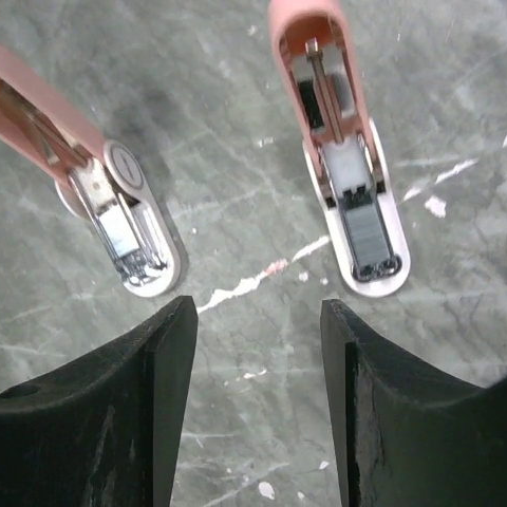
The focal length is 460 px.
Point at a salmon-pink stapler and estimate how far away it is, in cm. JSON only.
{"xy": [308, 25], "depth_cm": 12.3}
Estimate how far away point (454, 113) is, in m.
0.18
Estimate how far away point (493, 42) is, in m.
0.17
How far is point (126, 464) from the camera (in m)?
0.08
